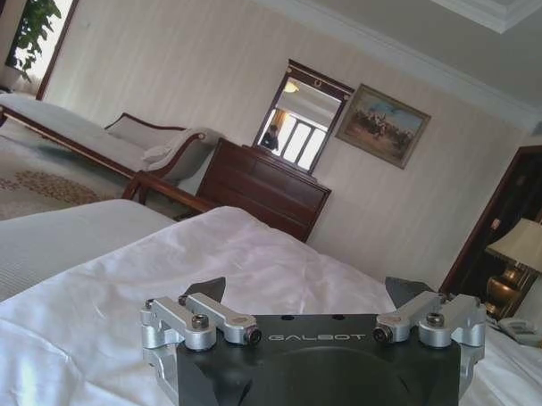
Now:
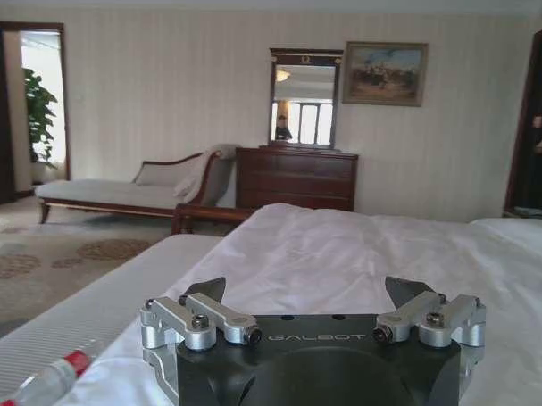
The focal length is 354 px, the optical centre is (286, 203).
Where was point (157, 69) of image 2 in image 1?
[174, 31]
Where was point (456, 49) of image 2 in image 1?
[452, 132]
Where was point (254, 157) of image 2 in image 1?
[234, 153]
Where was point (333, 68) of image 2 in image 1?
[339, 101]
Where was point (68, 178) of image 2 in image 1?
[38, 98]
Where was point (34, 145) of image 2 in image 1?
[17, 49]
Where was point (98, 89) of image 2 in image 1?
[107, 25]
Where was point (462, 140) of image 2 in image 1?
[427, 214]
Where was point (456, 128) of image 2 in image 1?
[426, 202]
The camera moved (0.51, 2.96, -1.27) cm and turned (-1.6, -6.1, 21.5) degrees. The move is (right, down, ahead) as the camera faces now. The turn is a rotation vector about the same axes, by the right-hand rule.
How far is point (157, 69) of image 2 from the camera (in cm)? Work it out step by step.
Same point in image 1: (174, 31)
Lens distortion: small
With the camera's turn undone = (174, 31) rotated by (1.6, 6.1, -21.5) degrees = (157, 70)
Parallax in y = 70 − 69 = 1 px, too small to triangulate
Depth ≈ 373.2 cm
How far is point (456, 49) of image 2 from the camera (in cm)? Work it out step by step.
Same point in image 1: (452, 132)
Lens distortion: small
With the camera's turn undone = (452, 132) rotated by (1.6, 6.1, -21.5) degrees = (458, 51)
Parallax in x = 458 − 456 = 2 px, too small to triangulate
Depth ≈ 339.9 cm
